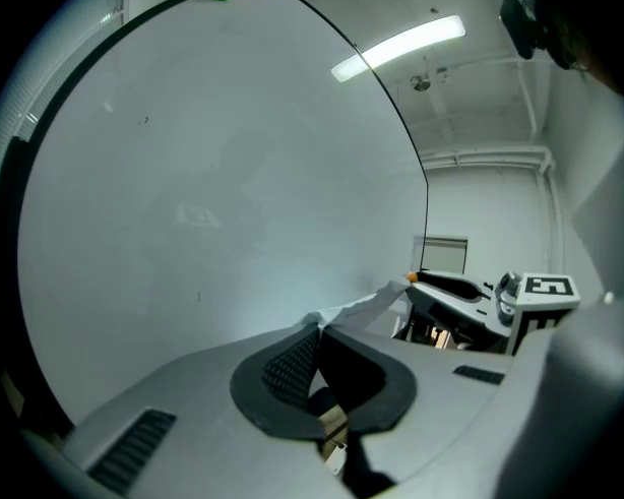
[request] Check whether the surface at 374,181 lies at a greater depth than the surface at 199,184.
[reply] Yes
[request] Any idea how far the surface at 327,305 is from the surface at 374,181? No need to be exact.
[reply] 271 millimetres
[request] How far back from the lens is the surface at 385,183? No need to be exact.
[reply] 343 millimetres
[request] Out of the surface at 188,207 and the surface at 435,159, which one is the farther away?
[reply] The surface at 435,159
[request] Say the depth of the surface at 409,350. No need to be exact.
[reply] 62 millimetres
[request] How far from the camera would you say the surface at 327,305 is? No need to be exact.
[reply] 235 millimetres
